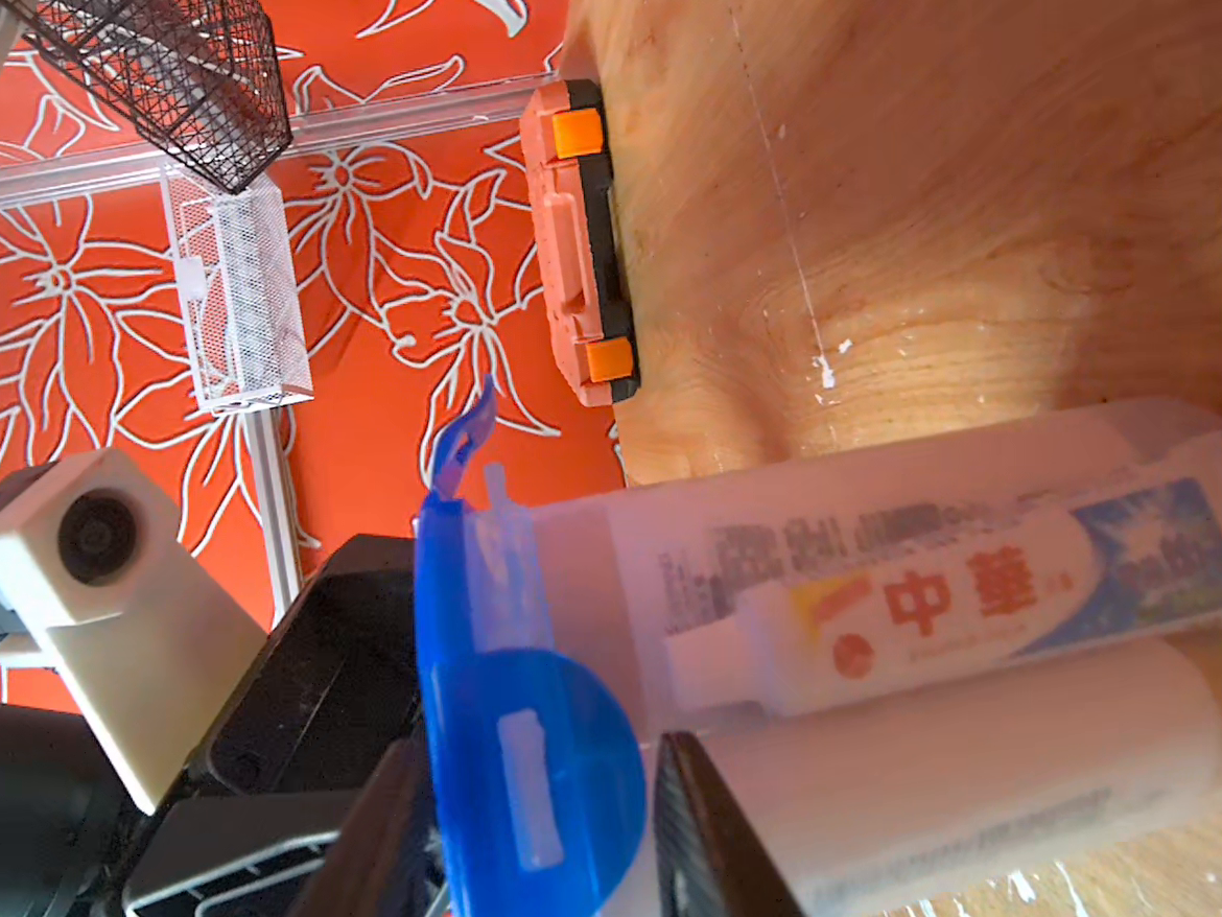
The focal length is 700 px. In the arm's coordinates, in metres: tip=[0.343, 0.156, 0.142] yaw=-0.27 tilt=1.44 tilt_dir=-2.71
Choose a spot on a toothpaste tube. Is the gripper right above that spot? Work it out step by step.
Toothpaste tube: pixel (977, 602)
Spot straight below the gripper: (550, 776)
Gap right in the picture ≈ -0.011 m (measured in the arm's xy plane; from this camera angle, the point appears right of the landing spot)
Gap up in the picture ≈ -0.004 m
Picture right, in the arm's axes = (cos(yaw), sin(yaw)) = (cos(-0.27), sin(-0.27)) = (0.964, -0.267)
Picture up, in the arm's axes = (-sin(yaw), cos(yaw)) = (0.267, 0.964)
Move = gap right * picture right + gap up * picture up = -0.011 * (0.964, -0.267) + (-0.004) * (0.267, 0.964) = (-0.012, -0.001) m
New position = tip + move = (0.343, 0.156) + (-0.012, -0.001) = (0.331, 0.155) m
Distance to move = sqrt((-0.012)^2 + (-0.001)^2) = 0.012 m
Lined up (within 0.02 m)? 0.012 < 0.02, so yes
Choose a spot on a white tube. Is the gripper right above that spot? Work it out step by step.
White tube: pixel (977, 763)
Spot straight below the gripper: (550, 776)
Gap right in the picture ≈ 0.009 m
Gap up in the picture ≈ -0.005 m
Picture right, in the arm's axes = (cos(yaw), sin(yaw)) = (cos(-0.27), sin(-0.27)) = (0.964, -0.267)
Picture up, in the arm's axes = (-sin(yaw), cos(yaw)) = (0.267, 0.964)
Move = gap right * picture right + gap up * picture up = 0.009 * (0.964, -0.267) + (-0.005) * (0.267, 0.964) = (0.007, -0.007) m
New position = tip + move = (0.343, 0.156) + (0.007, -0.007) = (0.350, 0.149) m
Distance to move = sqrt(0.007^2 + (-0.007)^2) = 0.010 m
Lined up (within 0.02 m)? 0.010 < 0.02, so yes
